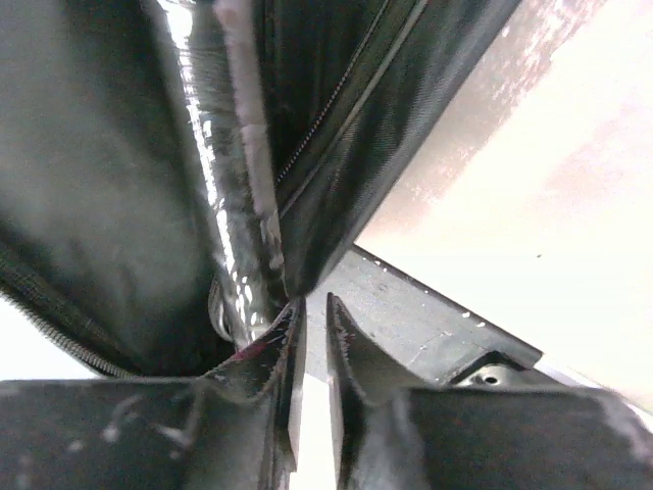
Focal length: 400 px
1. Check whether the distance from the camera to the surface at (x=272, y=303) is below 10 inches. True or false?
true
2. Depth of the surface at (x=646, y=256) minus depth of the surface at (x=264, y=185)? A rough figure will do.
2 inches
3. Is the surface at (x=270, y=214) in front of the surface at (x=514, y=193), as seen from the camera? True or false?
true
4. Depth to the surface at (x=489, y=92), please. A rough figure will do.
6 inches
